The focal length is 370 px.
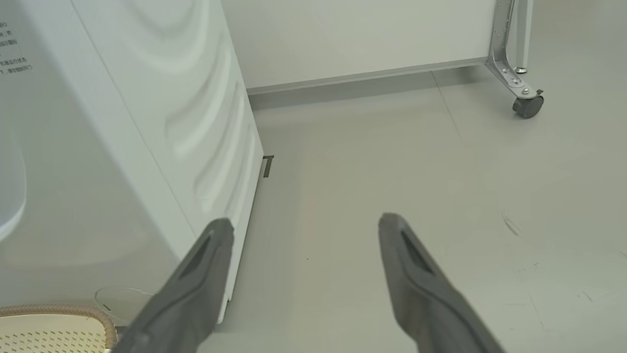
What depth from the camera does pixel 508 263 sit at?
560 mm

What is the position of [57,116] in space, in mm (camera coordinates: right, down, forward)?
(-212, -50, 297)

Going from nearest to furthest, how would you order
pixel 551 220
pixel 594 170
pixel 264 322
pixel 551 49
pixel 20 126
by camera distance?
pixel 20 126, pixel 264 322, pixel 551 220, pixel 594 170, pixel 551 49

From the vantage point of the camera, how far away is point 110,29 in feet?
1.095

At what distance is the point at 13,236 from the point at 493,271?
63.8cm

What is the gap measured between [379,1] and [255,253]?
593mm

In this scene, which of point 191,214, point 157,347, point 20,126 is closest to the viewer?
point 157,347

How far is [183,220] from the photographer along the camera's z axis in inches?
17.50

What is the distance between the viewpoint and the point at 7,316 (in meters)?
0.445

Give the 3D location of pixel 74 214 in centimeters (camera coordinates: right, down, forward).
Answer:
(-24.8, 4.0, 37.4)

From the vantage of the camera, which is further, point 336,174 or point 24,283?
point 336,174

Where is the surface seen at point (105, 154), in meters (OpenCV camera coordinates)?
(-0.186, -0.020, 0.324)

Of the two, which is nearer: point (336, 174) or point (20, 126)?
point (20, 126)

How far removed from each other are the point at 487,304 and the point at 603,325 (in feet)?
0.464

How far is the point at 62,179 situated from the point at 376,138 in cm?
65.1

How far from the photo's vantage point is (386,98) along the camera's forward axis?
0.979 m

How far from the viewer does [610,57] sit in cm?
96.2

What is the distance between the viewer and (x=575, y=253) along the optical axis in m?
0.556

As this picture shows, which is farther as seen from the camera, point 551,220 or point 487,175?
point 487,175

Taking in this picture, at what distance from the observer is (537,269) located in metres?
0.545

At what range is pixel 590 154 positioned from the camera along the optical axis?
0.709m

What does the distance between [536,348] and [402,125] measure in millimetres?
549

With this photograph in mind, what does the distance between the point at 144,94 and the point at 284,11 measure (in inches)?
20.66
